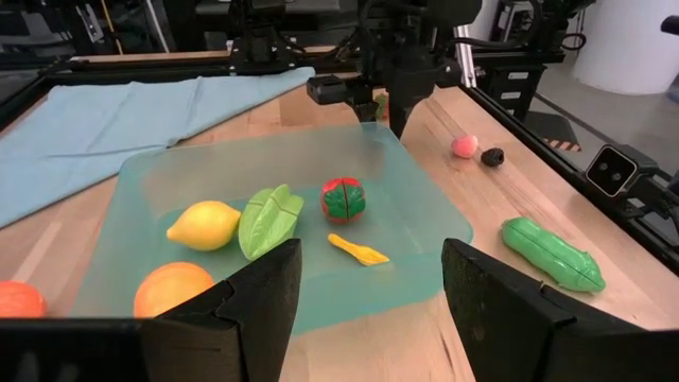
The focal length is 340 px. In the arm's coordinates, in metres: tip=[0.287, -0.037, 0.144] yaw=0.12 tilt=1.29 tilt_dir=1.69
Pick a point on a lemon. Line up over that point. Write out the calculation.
Lemon: pixel (204, 225)
Where the gripper would land: below the image
Gap right in the image ~ -0.125 m
Gap up in the image ~ 0.140 m
Image right, in the arm's axes = (cos(yaw), sin(yaw)) = (cos(0.12), sin(0.12)) = (0.993, 0.120)
Image up, in the arm's axes = (-sin(yaw), cos(yaw)) = (-0.120, 0.993)
Move = gap right * image right + gap up * image up = -0.125 * (0.993, 0.120) + 0.140 * (-0.120, 0.993) = (-0.141, 0.124) m
New position = tip + move = (0.287, -0.037) + (-0.141, 0.124) = (0.146, 0.087) m
Length of the move = sqrt((-0.141)**2 + 0.124**2) = 0.188 m
Lined up to begin with (within 0.02 m)? 0.188 >= 0.02, so no
